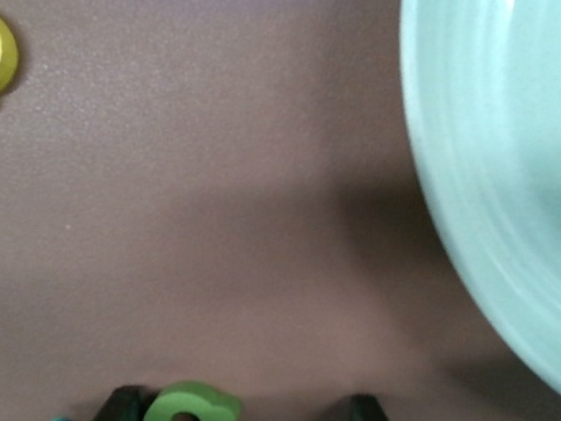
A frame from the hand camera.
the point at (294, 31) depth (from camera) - 0.14 metres
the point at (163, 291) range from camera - 0.15 metres
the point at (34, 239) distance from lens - 0.15 metres
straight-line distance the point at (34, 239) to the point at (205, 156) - 0.05 metres
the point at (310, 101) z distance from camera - 0.14 metres
